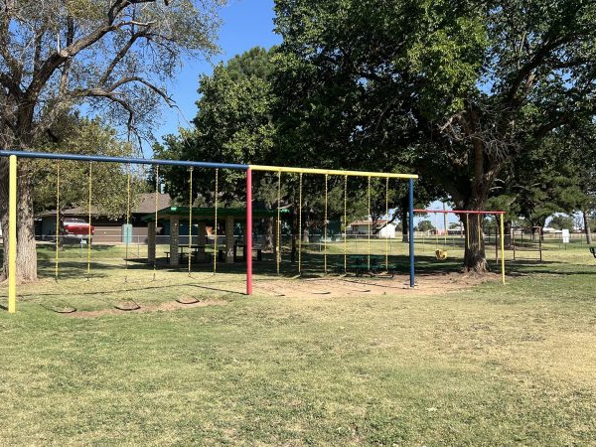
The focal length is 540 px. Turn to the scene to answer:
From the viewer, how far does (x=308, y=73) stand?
18349 mm

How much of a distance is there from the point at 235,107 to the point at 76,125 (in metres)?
9.29

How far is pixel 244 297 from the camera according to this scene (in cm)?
1240

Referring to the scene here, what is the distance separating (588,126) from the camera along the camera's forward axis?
19432mm

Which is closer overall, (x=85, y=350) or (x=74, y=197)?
(x=85, y=350)

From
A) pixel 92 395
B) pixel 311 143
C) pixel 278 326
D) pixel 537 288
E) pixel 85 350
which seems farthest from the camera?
pixel 311 143

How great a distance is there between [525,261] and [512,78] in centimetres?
1377

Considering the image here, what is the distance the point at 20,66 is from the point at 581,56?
51.4 feet

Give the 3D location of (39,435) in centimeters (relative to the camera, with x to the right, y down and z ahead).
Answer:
(-199, 163, 406)

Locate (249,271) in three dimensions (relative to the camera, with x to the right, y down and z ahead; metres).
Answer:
(-1.15, 1.14, 12.70)

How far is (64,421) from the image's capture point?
4.37m

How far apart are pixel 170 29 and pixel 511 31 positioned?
1038cm

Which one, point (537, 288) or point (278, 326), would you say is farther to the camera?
point (537, 288)

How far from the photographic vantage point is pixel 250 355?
6863mm

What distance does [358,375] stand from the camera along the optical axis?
591 cm

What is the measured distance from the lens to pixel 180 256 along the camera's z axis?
26686 mm

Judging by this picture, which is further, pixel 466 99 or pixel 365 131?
pixel 365 131

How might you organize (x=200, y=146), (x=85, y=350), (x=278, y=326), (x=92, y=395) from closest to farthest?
1. (x=92, y=395)
2. (x=85, y=350)
3. (x=278, y=326)
4. (x=200, y=146)

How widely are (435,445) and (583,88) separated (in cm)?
1557

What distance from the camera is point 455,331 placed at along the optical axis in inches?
339

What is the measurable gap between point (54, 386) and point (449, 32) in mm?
12613

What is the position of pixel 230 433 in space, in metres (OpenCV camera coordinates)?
(-0.53, 1.65, 4.20)

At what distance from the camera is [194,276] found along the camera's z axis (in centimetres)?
1801
